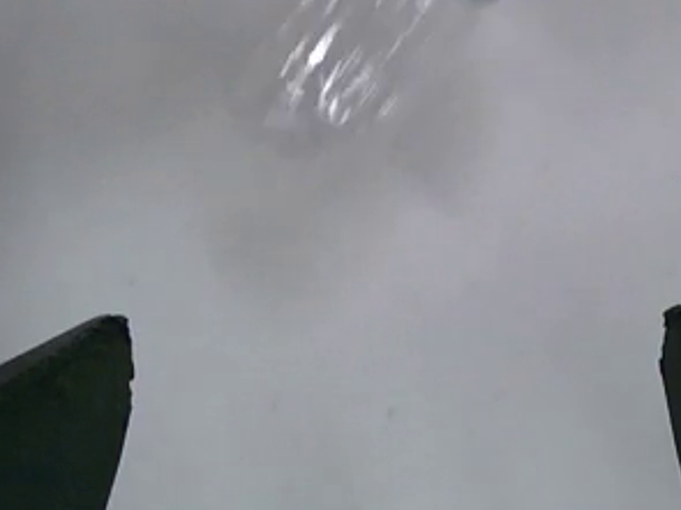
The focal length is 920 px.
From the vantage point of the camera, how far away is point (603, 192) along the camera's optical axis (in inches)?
17.69

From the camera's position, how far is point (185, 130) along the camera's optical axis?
542 millimetres

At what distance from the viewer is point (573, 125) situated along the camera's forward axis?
47.5cm

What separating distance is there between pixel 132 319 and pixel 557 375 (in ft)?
0.708

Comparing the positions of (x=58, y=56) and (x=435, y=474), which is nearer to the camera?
(x=435, y=474)

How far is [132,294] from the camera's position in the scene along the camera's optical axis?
48.7 cm

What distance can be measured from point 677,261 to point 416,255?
0.415ft

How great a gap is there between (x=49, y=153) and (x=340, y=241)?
20.0 centimetres

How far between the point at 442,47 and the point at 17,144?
0.264 meters

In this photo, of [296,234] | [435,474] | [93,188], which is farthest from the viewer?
[93,188]

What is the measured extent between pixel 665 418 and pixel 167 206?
0.936 ft

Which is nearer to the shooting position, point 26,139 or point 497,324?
point 497,324

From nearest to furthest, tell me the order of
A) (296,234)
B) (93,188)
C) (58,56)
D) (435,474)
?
(435,474) → (296,234) → (93,188) → (58,56)

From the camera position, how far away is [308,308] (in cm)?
45.6

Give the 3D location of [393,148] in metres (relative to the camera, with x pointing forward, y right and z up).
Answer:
(0.497, 0.029, 0.058)

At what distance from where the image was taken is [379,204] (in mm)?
479

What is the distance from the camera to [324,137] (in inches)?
20.21

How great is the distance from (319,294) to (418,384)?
73 millimetres

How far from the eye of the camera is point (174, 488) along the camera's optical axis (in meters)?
0.421

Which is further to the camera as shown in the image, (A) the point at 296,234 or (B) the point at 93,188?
(B) the point at 93,188

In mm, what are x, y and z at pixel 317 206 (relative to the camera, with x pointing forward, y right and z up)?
(488, -12, 26)

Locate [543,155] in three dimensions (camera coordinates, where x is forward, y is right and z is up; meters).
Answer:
(0.470, 0.107, 0.052)

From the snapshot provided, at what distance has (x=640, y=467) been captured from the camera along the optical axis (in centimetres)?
37.3
